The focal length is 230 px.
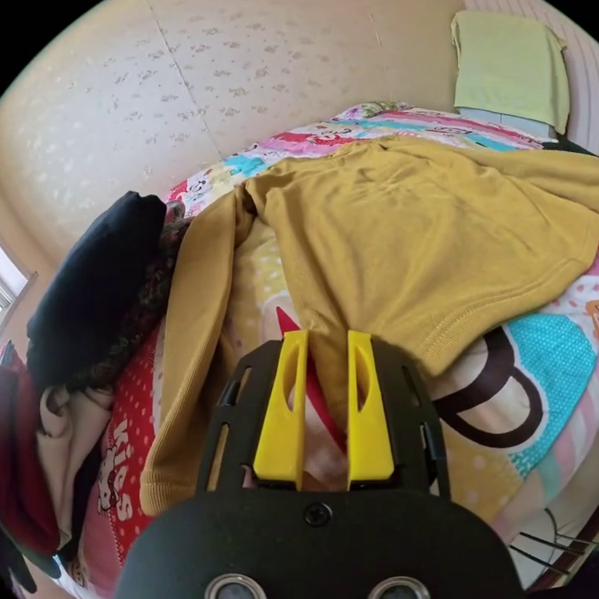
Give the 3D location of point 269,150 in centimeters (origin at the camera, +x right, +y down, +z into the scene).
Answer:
(-17.0, -76.3, 104.5)

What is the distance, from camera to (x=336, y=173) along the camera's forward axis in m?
0.466

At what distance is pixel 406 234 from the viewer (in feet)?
0.772

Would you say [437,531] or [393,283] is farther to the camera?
[393,283]

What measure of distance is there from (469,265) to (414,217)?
109 millimetres

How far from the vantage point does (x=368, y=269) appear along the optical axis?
21.4 centimetres

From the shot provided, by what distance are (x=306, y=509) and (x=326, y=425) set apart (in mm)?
106

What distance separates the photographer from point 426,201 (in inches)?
11.11

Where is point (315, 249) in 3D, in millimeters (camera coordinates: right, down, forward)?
(18, -59, 262)

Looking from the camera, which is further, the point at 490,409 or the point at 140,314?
the point at 140,314

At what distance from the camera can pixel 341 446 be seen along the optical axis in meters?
0.124

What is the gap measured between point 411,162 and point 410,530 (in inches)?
22.18

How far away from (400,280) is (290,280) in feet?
0.358

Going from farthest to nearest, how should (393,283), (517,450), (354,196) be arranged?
1. (354,196)
2. (393,283)
3. (517,450)

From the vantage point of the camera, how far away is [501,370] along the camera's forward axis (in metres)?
0.113

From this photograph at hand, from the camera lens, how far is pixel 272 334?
20.8 centimetres

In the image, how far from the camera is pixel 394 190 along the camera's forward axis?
33.7 centimetres

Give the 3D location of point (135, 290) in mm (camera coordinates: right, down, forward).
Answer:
(-234, -22, 282)

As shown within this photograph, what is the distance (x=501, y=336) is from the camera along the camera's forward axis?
0.416ft

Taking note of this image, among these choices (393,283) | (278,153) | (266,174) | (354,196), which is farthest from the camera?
(278,153)

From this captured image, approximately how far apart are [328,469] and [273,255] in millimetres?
248

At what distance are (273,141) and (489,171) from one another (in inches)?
49.60

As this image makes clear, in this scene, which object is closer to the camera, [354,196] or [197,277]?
[197,277]
